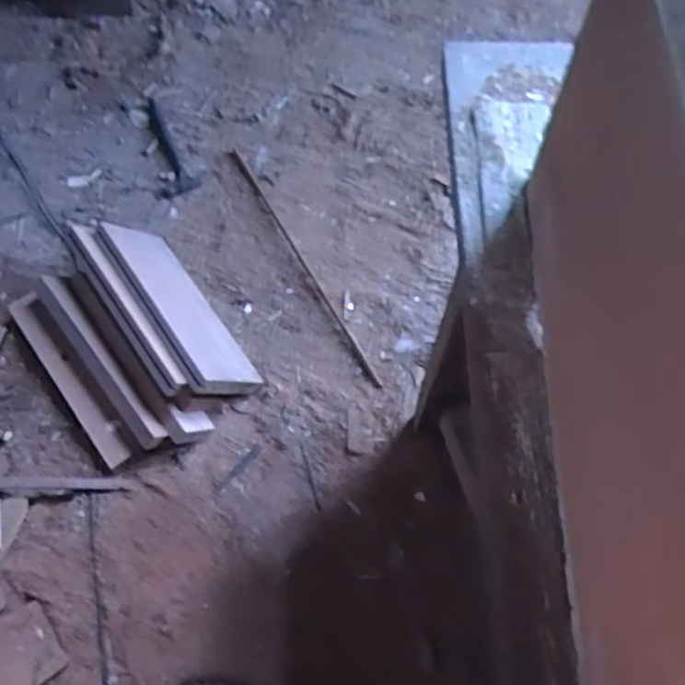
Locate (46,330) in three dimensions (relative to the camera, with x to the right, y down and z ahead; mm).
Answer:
(-613, -24, 1461)

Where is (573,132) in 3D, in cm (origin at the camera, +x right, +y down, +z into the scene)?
(22.9, -20.9, 69.9)

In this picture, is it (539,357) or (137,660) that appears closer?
(539,357)

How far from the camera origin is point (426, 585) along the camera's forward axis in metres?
1.288

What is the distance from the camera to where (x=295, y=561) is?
1.349 meters

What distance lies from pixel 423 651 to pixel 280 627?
0.264 m

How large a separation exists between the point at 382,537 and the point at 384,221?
74.0 cm

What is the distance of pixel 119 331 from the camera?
142.6 centimetres

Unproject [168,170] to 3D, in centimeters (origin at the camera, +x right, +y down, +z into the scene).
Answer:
(-43.0, -42.3, 173.8)

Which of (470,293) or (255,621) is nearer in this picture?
(470,293)

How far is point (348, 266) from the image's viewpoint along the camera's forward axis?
1.619 metres

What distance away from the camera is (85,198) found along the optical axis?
170.9 centimetres

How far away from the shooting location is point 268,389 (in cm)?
145.8

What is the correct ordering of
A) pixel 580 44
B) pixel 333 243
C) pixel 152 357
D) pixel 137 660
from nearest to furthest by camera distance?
1. pixel 580 44
2. pixel 137 660
3. pixel 152 357
4. pixel 333 243

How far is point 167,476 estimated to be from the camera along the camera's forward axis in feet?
4.552

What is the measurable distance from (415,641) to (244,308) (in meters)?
0.759

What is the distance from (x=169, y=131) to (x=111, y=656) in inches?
47.92

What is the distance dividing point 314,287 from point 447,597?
709 millimetres

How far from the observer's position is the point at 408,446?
1.367 meters

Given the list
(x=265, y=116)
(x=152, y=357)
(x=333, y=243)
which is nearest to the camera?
(x=152, y=357)

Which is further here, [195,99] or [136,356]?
[195,99]

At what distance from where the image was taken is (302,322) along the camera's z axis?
1544 mm

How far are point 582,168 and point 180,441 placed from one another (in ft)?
3.167
